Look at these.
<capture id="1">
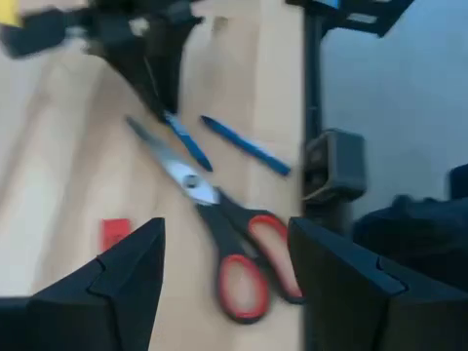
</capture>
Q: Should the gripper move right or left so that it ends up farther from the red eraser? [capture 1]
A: right
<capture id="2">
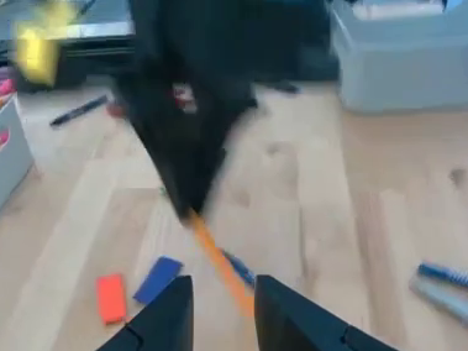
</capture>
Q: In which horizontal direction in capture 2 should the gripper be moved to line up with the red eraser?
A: left
